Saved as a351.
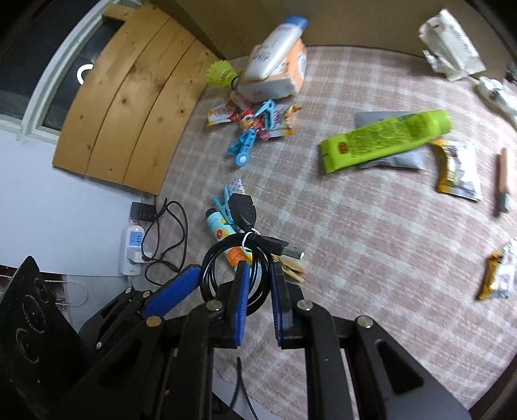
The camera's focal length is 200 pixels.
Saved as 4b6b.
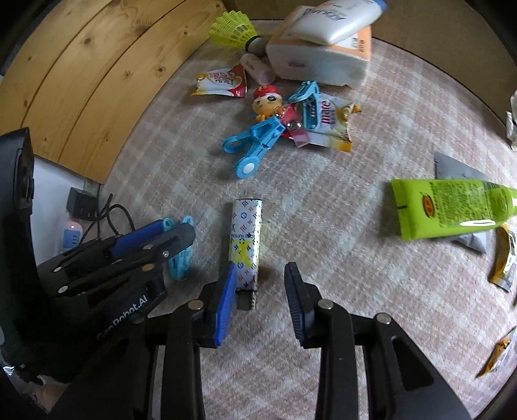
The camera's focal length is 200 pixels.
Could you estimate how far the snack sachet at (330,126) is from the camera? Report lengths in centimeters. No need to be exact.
13cm
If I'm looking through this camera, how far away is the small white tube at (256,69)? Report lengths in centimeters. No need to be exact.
15cm
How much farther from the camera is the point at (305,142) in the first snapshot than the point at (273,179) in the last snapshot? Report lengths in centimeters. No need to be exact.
7cm
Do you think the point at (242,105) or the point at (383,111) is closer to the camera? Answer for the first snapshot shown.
the point at (383,111)
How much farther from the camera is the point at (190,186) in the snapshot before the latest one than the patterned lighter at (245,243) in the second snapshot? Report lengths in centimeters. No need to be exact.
20cm
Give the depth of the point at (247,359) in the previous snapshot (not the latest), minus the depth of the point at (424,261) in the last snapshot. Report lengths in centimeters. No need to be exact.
12cm
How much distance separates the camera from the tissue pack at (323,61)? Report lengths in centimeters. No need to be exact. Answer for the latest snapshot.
11cm
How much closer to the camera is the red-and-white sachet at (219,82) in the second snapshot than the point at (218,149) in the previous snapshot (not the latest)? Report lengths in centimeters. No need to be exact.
14cm
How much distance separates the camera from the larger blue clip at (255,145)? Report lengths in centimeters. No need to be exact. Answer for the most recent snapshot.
14cm
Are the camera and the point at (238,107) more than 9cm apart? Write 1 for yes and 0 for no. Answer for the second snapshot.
1
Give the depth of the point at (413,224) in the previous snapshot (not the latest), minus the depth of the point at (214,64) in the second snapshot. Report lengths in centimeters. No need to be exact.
-5cm
